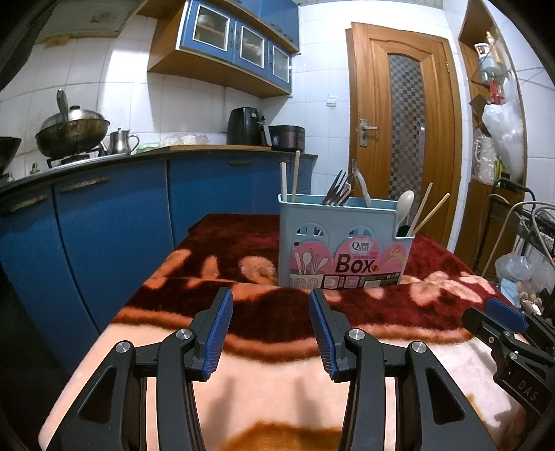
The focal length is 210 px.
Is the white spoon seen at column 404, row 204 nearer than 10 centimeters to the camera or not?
No
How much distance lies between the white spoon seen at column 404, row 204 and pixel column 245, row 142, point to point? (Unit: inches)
Roughly 43.9 inches
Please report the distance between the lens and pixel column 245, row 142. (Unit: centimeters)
Roughly 118.7 centimeters
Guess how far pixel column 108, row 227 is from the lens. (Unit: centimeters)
Roughly 47.7 centimeters
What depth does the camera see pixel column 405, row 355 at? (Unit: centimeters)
Roughly 6.4 centimeters
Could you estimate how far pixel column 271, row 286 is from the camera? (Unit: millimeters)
Roughly 266 millimeters
